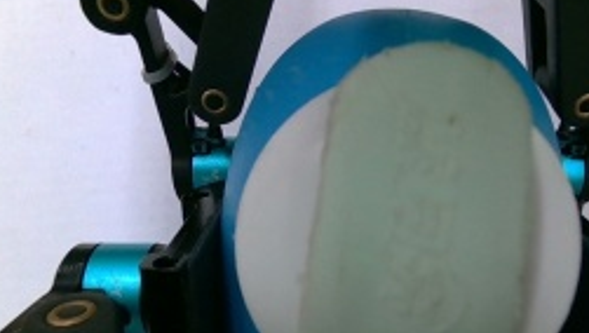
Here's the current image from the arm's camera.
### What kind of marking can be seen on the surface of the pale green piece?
It has faint, hard-to-read raised or pressed marks running along its middle.

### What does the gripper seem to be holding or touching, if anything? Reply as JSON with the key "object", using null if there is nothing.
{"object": "rounded blue and white item with a pale green bar-shaped piece"}

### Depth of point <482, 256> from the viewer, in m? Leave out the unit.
0.058

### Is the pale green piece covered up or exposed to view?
Exposed to view

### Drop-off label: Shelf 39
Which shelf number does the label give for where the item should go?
The label says the item should go on shelf 39.

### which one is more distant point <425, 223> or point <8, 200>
point <8, 200>

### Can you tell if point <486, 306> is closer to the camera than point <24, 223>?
Yes

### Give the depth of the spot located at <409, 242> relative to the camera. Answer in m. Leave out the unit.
0.059

